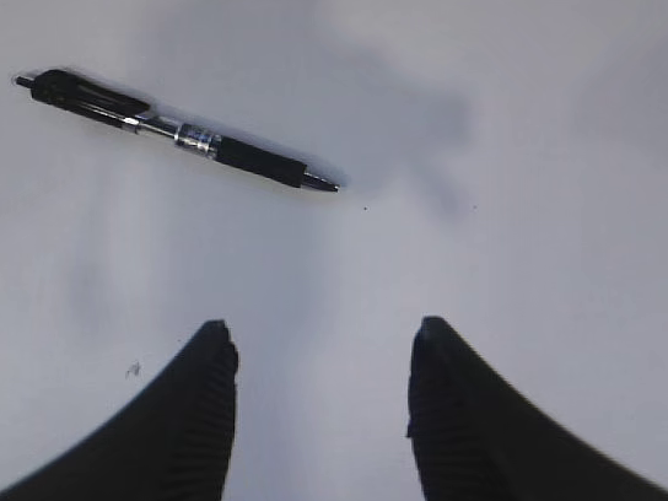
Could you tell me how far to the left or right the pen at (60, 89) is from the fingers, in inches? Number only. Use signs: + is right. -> -4.3
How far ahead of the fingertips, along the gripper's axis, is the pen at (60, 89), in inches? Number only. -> 6.4
